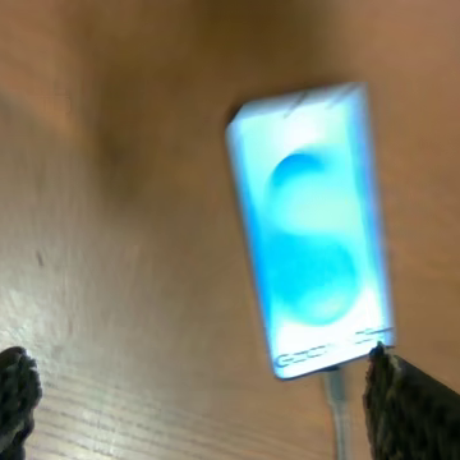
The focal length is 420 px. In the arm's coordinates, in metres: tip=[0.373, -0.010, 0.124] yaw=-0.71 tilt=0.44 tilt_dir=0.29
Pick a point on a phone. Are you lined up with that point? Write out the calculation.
Phone: at (299, 145)
Going straight down, the gripper lands at: (140, 270)
Gap right in the picture: about 0.088 m
Gap up in the picture: about 0.070 m
Picture right, in the arm's axes = (cos(yaw), sin(yaw)) = (cos(-0.71), sin(-0.71)) = (0.758, -0.652)
Picture up, in the arm's axes = (-sin(yaw), cos(yaw)) = (0.652, 0.758)
Move = gap right * picture right + gap up * picture up = 0.088 * (0.758, -0.652) + 0.070 * (0.652, 0.758) = (0.112, -0.004) m
Target = tip + move = (0.373, -0.010) + (0.112, -0.004) = (0.485, -0.014) m
Distance to move = sqrt(0.112^2 + (-0.004)^2) = 0.112 m
Lined up (within 0.02 m)? 0.112 >= 0.02, so no
